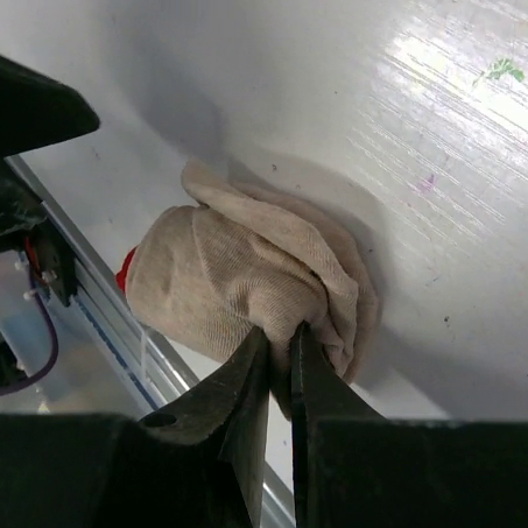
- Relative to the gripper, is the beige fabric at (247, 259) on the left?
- Yes
